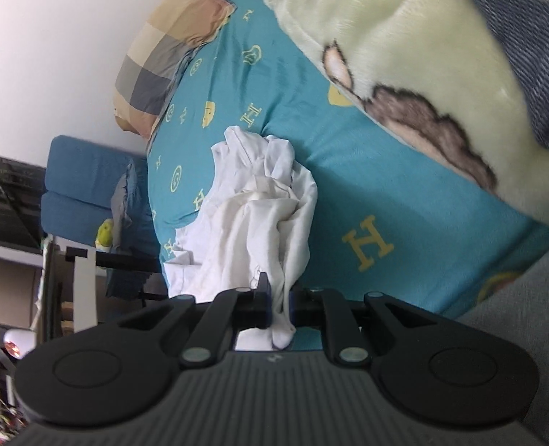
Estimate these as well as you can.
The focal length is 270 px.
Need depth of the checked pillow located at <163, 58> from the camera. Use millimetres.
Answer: 842
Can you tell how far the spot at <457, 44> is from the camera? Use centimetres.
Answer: 9.0
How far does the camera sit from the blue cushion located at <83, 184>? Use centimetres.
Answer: 127.5
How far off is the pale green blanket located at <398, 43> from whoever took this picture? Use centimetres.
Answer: 12.1
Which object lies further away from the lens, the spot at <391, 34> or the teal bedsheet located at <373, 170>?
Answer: teal bedsheet located at <373, 170>
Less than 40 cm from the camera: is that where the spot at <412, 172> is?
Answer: yep
